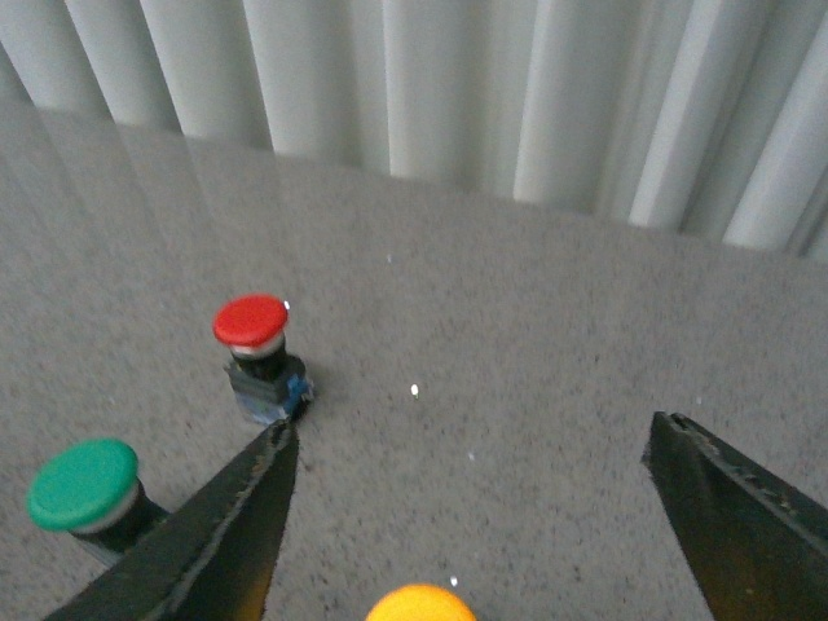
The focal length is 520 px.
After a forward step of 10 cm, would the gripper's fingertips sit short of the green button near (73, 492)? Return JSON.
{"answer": false}
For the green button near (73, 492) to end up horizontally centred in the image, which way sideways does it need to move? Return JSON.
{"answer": "right"}
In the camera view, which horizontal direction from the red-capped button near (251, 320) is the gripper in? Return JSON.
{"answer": "right"}
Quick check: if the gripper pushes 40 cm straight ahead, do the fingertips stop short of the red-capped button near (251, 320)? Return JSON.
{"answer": false}
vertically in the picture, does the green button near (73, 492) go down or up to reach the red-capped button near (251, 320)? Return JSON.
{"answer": "up"}
